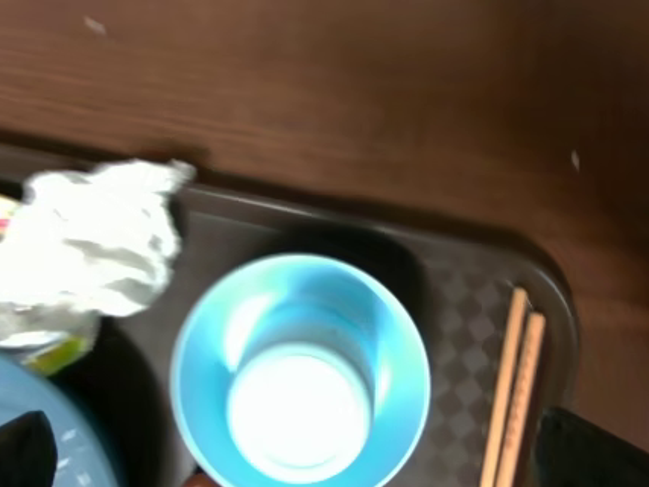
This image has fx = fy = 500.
Question: The gripper tips — how far from the light-blue bowl near (284, 289) in centimetres? No need to be exact. Use a full sentence.
Answer: The light-blue bowl near (284, 289) is located 15 centimetres from the end effector's fingertips.

